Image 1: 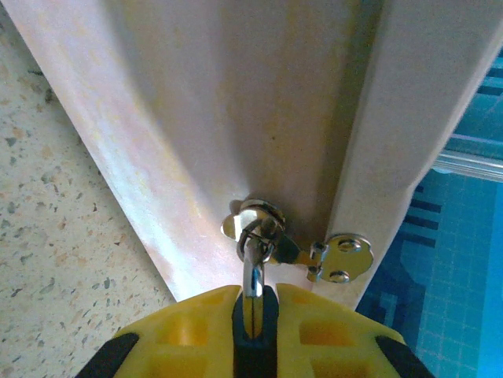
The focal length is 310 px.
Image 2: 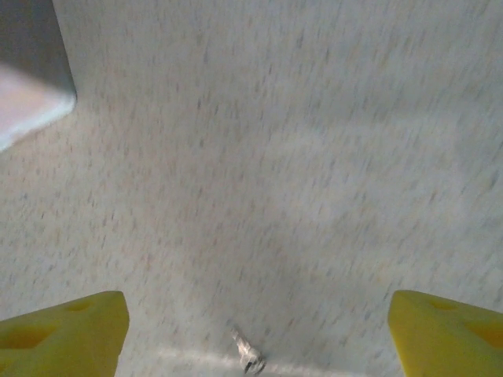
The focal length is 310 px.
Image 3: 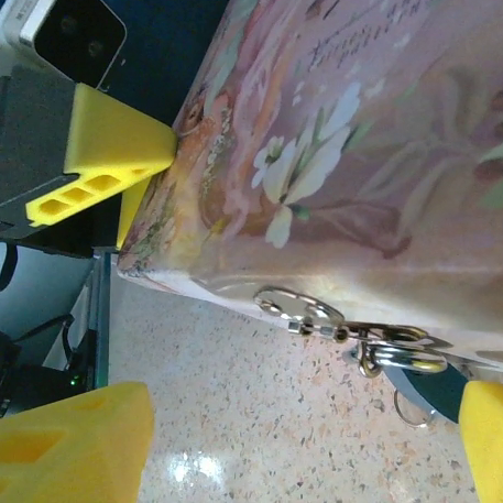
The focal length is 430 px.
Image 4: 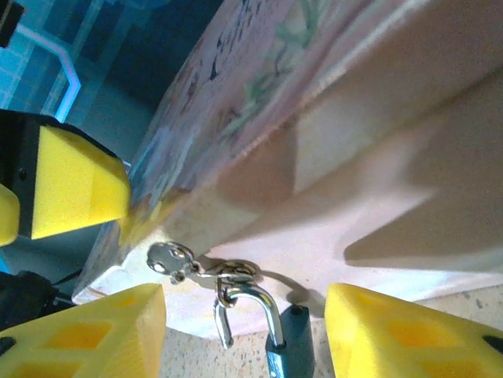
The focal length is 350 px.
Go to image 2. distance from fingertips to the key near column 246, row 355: 6 inches.
